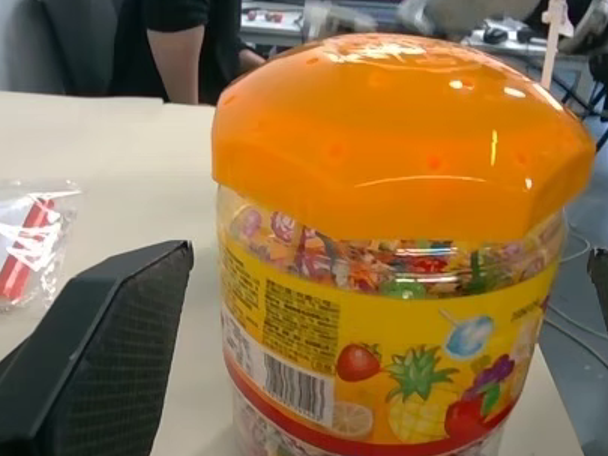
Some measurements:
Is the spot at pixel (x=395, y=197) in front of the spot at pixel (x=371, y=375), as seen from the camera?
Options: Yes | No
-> Yes
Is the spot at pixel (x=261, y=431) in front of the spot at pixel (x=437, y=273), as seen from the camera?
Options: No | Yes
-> No
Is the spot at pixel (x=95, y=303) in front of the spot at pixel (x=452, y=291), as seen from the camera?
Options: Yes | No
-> Yes
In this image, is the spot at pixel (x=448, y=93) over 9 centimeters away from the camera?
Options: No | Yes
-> Yes
